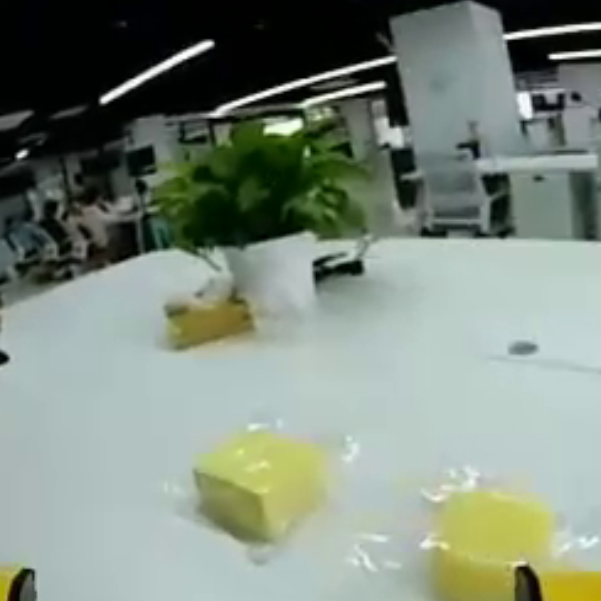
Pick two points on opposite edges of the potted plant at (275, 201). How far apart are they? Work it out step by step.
Actual size ≈ 25.8 cm
Opposite edges: (225, 257), (329, 142)
Size in the image = √((329 - 225)² + (257 - 142)²) = 155 px
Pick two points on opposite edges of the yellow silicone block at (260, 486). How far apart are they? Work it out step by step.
Actual size ≈ 9.7 cm
Opposite edges: (198, 486), (323, 486)
Size in the image = 323 - 198 = 125 px
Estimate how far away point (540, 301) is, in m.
0.689
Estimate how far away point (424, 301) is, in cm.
78.9
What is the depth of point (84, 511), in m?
0.434
